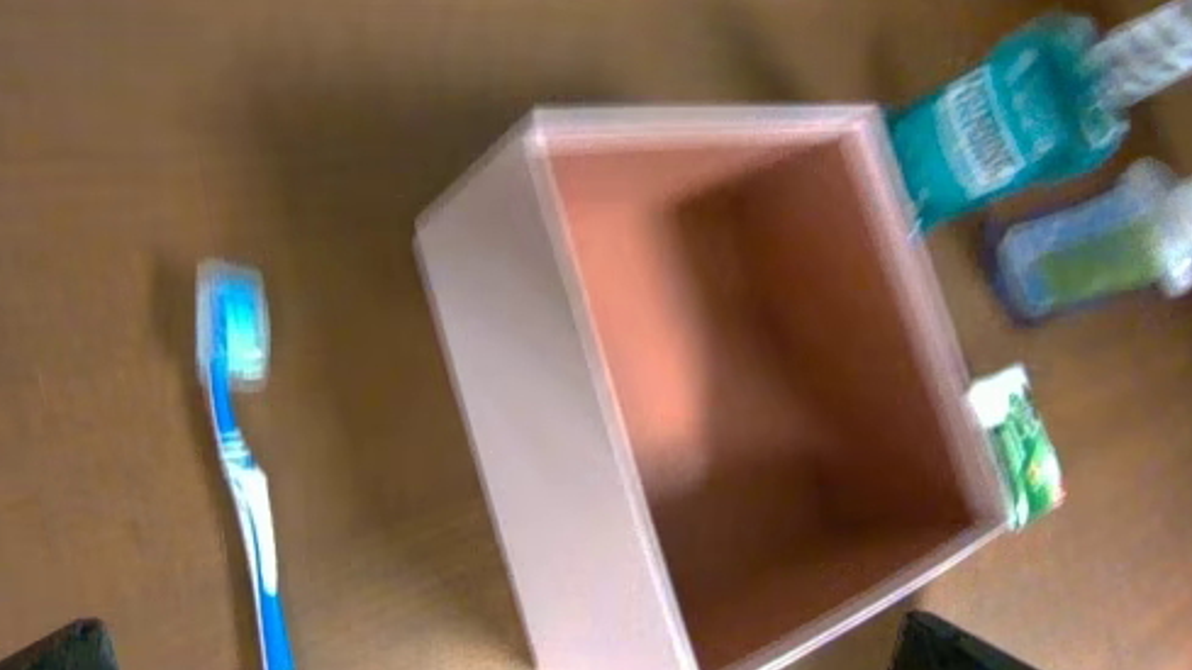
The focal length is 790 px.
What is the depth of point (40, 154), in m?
0.266
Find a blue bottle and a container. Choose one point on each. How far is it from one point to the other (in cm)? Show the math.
Blue bottle: at (1020, 125), depth ≈ 40.2 cm
Container: at (693, 327), depth ≈ 39.7 cm
Gap across the image ≈ 20.0 cm
Depth gap = 40.2 - 39.7 = 0.5 cm
Distance = sqrt(gap across the image^2 + depth gap^2) = sqrt(20.0^2 + 0.5^2) = 20.0 cm
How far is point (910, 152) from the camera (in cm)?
45.1
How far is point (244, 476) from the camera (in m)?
0.266
